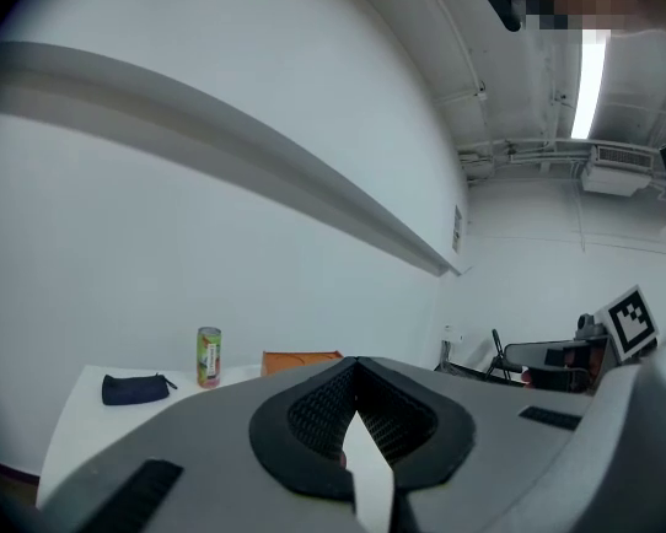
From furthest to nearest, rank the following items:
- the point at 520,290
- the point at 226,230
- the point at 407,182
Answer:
the point at 520,290
the point at 407,182
the point at 226,230

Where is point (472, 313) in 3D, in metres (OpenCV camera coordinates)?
(1.938, 0.675, 2.133)

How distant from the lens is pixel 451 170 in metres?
1.704

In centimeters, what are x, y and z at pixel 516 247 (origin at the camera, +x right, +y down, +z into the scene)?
(249.8, -26.9, 183.0)

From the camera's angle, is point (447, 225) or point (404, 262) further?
point (447, 225)

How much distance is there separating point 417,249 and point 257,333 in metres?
1.398

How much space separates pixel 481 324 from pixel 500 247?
1.141 metres

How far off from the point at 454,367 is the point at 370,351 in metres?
1.902

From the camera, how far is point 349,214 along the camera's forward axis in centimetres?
94.3

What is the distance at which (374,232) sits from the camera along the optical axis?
1097mm

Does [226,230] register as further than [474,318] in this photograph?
No

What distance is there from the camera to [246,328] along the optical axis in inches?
24.96

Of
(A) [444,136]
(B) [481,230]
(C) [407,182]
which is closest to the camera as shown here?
(C) [407,182]

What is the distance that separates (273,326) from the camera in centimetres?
70.5

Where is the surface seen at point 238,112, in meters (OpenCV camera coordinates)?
(-0.273, -0.426, 0.408)

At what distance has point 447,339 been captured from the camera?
2079 mm

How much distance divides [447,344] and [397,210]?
7.372 ft

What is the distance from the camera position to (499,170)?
2.032m

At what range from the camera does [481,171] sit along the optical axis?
205.0 centimetres

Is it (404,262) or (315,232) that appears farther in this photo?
(404,262)

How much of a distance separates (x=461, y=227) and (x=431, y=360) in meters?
1.833

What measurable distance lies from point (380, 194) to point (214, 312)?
84.0cm

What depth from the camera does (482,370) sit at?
1.867 meters
